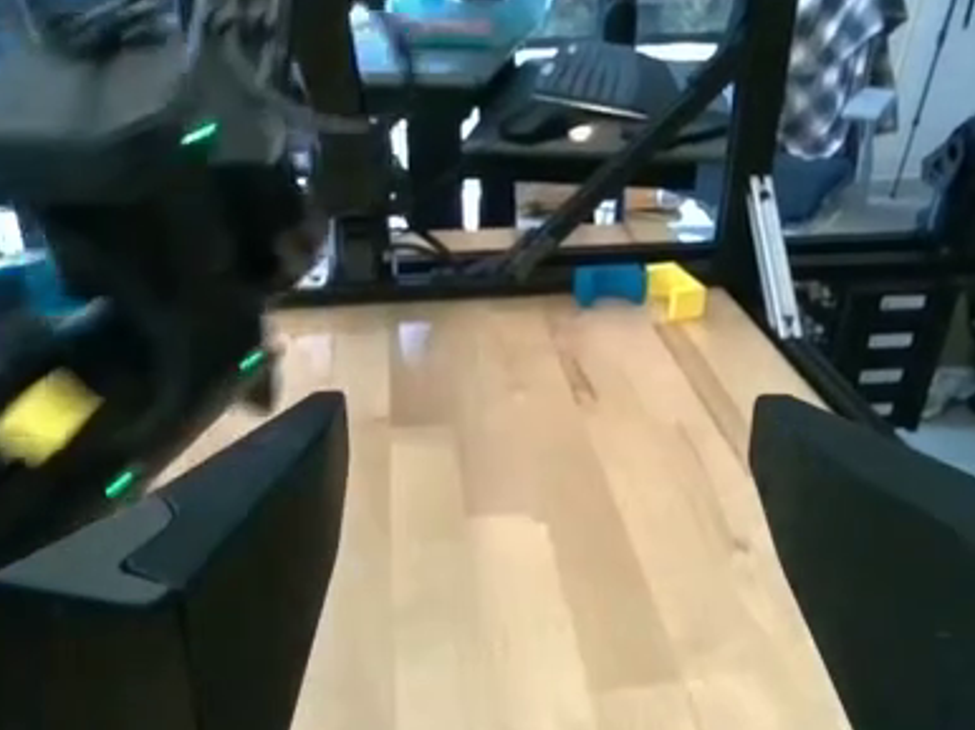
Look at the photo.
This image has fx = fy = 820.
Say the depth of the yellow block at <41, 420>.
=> 9.0 inches
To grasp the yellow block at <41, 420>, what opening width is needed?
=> 0.7 inches
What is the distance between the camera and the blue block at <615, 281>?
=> 30.3 inches
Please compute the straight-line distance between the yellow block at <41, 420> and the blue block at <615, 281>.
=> 23.8 inches
